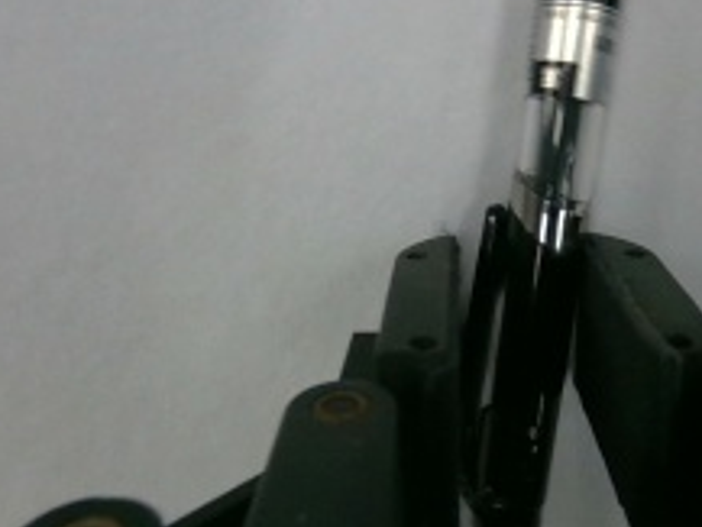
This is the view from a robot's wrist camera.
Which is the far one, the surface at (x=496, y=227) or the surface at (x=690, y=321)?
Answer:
The surface at (x=496, y=227).
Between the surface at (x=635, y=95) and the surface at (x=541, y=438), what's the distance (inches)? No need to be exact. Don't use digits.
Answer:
Two inches.
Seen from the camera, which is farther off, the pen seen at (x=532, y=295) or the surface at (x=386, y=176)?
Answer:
The surface at (x=386, y=176).
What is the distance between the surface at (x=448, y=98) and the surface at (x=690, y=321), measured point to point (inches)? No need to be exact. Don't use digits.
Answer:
Two inches.
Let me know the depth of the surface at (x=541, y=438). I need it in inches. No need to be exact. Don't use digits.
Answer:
Three inches.
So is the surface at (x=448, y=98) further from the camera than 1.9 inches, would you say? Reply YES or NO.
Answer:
YES.
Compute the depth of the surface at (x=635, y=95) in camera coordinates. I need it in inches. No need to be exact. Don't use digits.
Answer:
Four inches.
